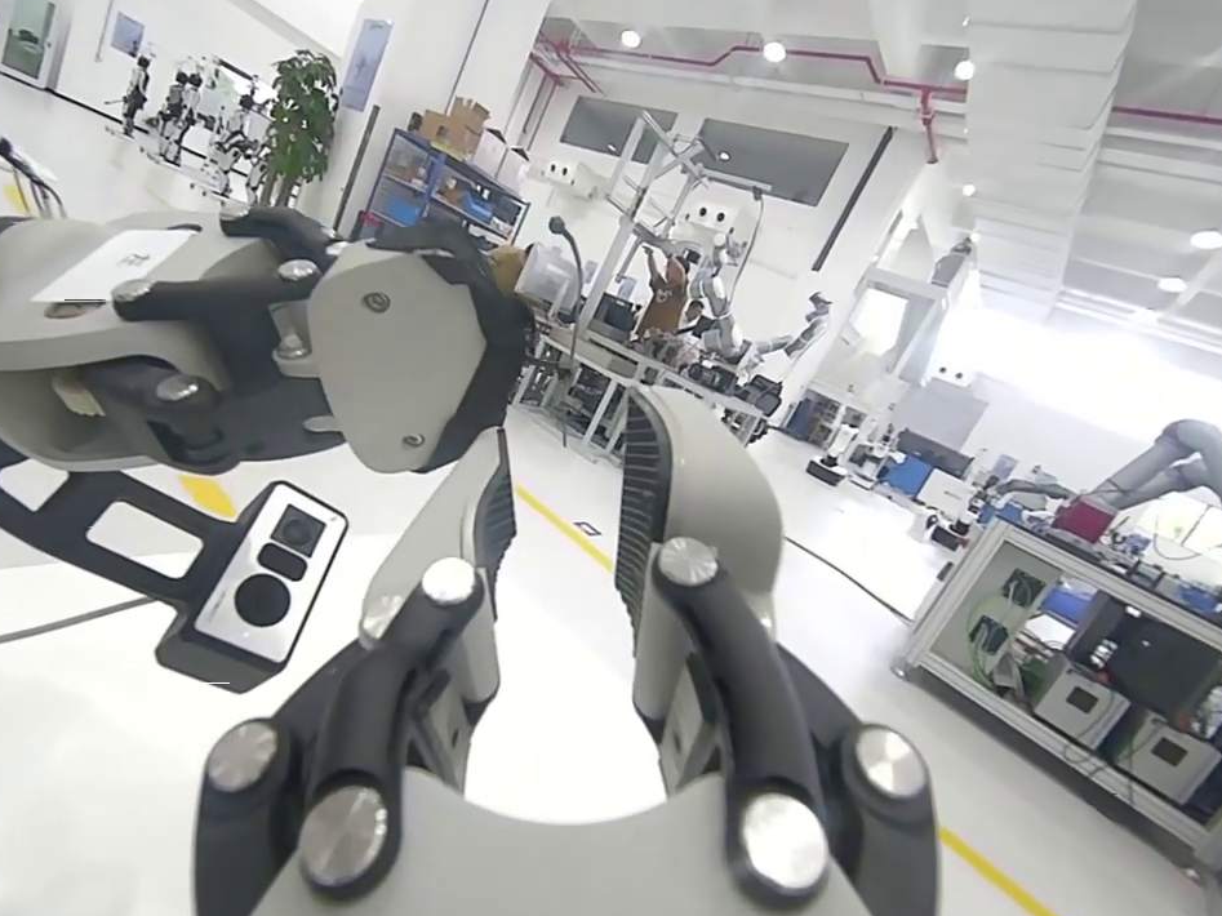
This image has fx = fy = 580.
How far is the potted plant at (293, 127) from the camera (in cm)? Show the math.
Physical size: about 54.4 cm
Edges: (270, 125), (332, 132)
Size in the image = sqrt((332 - 270)^2 + (132 - 125)^2) = 62 px
Distance = focal length * physical size / size in the image = 580 * 54.4 / 62 = 508.9 cm
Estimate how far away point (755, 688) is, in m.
0.072
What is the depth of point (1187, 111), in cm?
425.1
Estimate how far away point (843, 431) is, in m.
6.682
